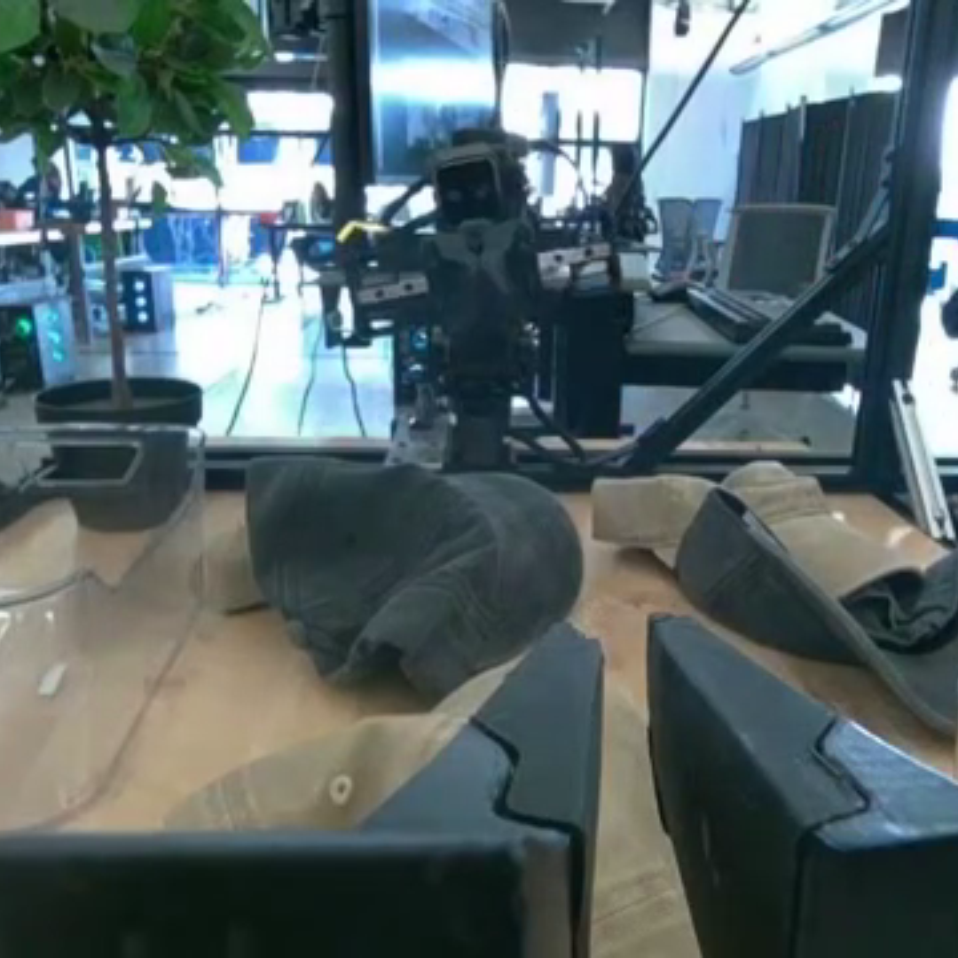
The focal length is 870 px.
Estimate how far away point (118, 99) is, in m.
0.534
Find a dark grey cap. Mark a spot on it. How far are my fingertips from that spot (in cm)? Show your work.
Where the fingertips would meet: pixel (614, 639), depth ~ 11.0 cm
Dark grey cap: pixel (424, 562), depth ~ 45.1 cm
Ahead = object depth - fingertip depth = 45.1 - 11.0 = 34.1 cm
Right of the fingertips ~ -6.7 cm
Down from the fingertips ~ 2.0 cm
Distance = sqrt(ahead**2 + right**2 + down**2) = sqrt(34.1**2 + (-6.7)**2 + 2.0**2) = 34.8 cm
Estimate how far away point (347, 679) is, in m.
0.449
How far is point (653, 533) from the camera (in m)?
0.597
